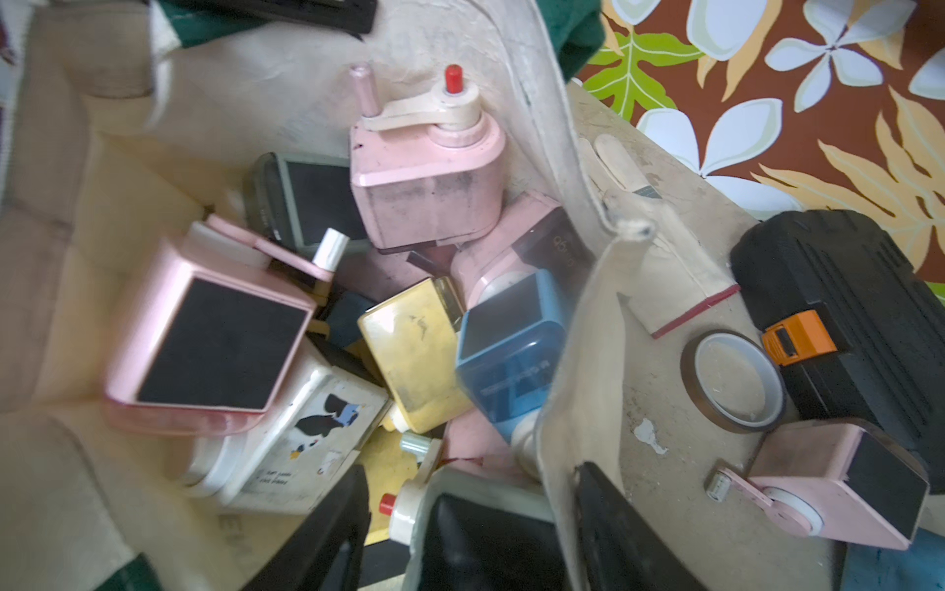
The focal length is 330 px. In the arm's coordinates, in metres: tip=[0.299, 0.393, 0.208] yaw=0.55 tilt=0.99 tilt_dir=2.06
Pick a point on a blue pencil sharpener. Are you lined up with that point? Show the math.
Blue pencil sharpener: at (513, 331)
Where the gripper would land if lowered straight down: (464, 486)
Offset right in the picture: about 0.020 m
Offset up in the picture: about 0.058 m
Picture right, in the arm's axes = (cos(yaw), sin(yaw)) = (cos(0.55), sin(0.55)) = (0.853, 0.523)
Picture up, in the arm's axes = (-sin(yaw), cos(yaw)) = (-0.523, 0.853)
Move = offset right * picture right + offset up * picture up = 0.020 * (0.853, 0.523) + 0.058 * (-0.523, 0.853) = (-0.013, 0.060) m
Goal = tip + move = (0.299, 0.393) + (-0.013, 0.060) = (0.286, 0.453) m
Length of the move = sqrt((-0.013)^2 + 0.060^2) = 0.061 m
Lined up (within 0.02 m)? 0.061 >= 0.02, so no
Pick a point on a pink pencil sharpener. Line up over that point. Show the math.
Pink pencil sharpener: at (428, 144)
Where the gripper would land if lowered straight down: (464, 486)
Offset right in the picture: about -0.024 m
Offset up in the picture: about 0.146 m
Picture right, in the arm's axes = (cos(yaw), sin(yaw)) = (cos(0.55), sin(0.55)) = (0.853, 0.523)
Picture up, in the arm's axes = (-sin(yaw), cos(yaw)) = (-0.523, 0.853)
Move = offset right * picture right + offset up * picture up = -0.024 * (0.853, 0.523) + 0.146 * (-0.523, 0.853) = (-0.097, 0.112) m
Goal = tip + move = (0.299, 0.393) + (-0.097, 0.112) = (0.202, 0.505) m
Length of the move = sqrt((-0.097)^2 + 0.112^2) = 0.148 m
Already lined up (within 0.02 m)? 0.148 >= 0.02, so no
